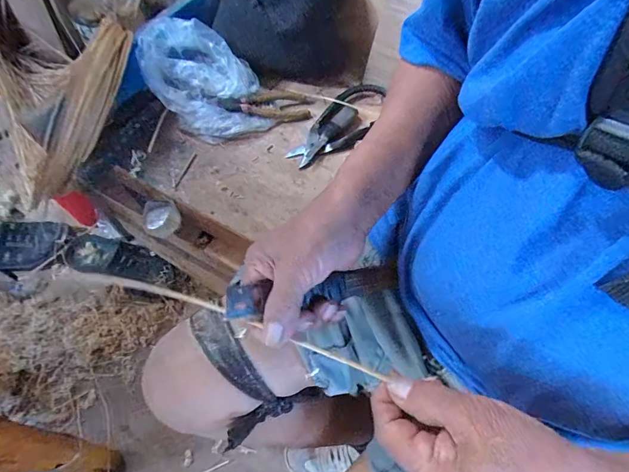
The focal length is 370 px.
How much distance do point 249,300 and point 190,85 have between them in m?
0.462

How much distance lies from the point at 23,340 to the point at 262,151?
1.881 feet

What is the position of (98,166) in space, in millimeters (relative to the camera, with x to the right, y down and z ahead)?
(-305, -98, 522)

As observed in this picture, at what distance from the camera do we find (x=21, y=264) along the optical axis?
2.666 feet

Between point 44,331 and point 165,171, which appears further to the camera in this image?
point 44,331

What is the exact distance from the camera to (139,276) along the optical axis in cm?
74.8

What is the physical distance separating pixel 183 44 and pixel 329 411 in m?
0.590

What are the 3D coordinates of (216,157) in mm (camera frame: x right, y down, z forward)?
(-153, -123, 575)

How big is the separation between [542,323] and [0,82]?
1.313 meters

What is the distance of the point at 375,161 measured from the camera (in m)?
0.288

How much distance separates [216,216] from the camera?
52.7 centimetres

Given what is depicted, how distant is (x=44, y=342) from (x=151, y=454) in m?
0.295

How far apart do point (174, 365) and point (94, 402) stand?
1.454ft

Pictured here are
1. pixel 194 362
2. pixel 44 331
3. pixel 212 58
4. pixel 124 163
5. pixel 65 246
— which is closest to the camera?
pixel 194 362

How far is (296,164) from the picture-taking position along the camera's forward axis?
1.905 feet

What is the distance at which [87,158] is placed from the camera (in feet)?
1.690

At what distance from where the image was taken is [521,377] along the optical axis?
241 millimetres

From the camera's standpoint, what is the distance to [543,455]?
189 millimetres

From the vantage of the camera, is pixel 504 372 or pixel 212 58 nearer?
pixel 504 372

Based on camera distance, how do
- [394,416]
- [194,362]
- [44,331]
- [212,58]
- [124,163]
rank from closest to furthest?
[394,416], [194,362], [124,163], [212,58], [44,331]

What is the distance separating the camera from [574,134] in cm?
19.1

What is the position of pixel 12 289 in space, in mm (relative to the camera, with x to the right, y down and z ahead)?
(-626, 110, 764)

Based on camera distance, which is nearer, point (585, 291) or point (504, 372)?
point (585, 291)
